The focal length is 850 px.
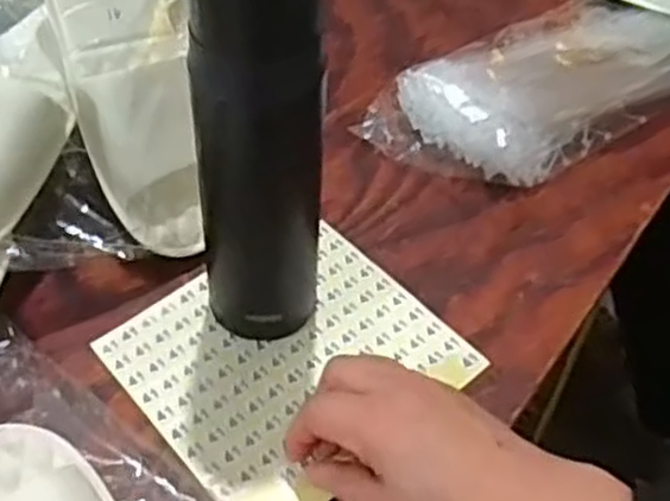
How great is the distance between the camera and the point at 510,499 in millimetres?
359

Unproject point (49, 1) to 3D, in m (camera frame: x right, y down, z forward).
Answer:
(-0.185, -0.161, 0.527)

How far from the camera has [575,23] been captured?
27.50 inches

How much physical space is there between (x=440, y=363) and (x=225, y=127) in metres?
0.20

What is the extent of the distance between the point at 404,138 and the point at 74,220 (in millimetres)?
236

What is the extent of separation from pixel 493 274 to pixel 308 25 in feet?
0.80

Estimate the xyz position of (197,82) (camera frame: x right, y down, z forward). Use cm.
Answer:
(-6.2, -7.6, 37.6)

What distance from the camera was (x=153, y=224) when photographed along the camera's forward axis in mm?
514

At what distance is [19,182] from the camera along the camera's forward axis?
0.47 m

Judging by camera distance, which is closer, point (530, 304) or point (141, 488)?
point (141, 488)

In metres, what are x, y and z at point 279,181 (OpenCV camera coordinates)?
(-0.028, -0.035, 0.422)

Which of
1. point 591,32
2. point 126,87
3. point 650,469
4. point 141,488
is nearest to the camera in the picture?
point 141,488

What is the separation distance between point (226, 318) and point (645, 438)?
79.6 cm

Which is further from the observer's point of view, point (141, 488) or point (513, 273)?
point (513, 273)

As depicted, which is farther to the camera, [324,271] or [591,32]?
[591,32]

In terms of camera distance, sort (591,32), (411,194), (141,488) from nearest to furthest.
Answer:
(141,488), (411,194), (591,32)

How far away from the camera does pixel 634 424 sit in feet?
3.71

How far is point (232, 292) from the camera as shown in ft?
1.56

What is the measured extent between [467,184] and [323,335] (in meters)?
0.16

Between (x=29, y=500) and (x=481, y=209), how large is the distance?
334mm

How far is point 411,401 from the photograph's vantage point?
15.25 inches

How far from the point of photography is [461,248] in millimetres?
552

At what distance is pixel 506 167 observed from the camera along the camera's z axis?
1.892 feet
